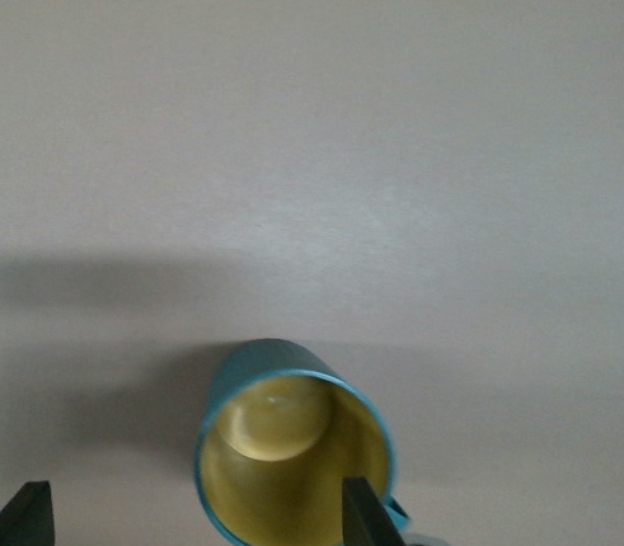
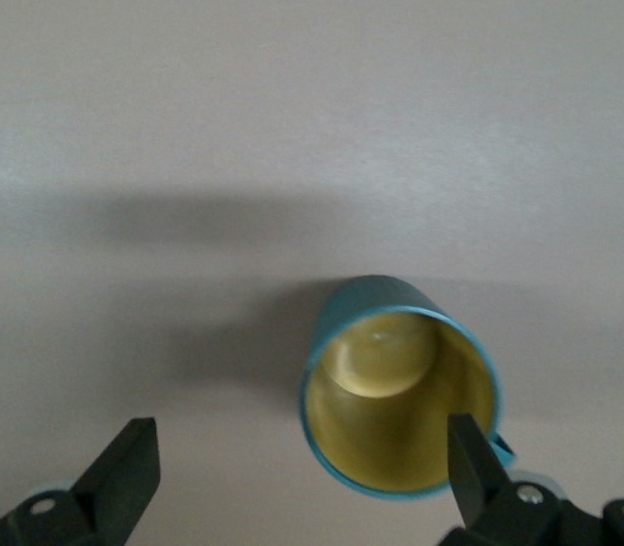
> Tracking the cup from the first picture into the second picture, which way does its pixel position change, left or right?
right
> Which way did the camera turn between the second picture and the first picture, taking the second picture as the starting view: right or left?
right
